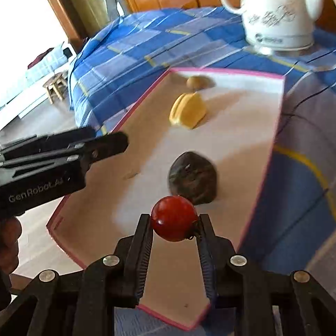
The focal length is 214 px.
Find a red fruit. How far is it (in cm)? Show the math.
Location: (174, 218)
Opposite edges: (167, 241), (179, 196)
Span in pixels = sqrt((179 - 167)^2 + (241 - 196)^2) = 47 px
Actual span ≈ 2.5 cm
Distance = focal length * actual span / span in pixels = 214 * 2.5 / 47 = 11.4 cm
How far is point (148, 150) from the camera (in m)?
0.26
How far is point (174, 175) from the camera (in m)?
0.19
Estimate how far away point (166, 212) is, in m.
0.11
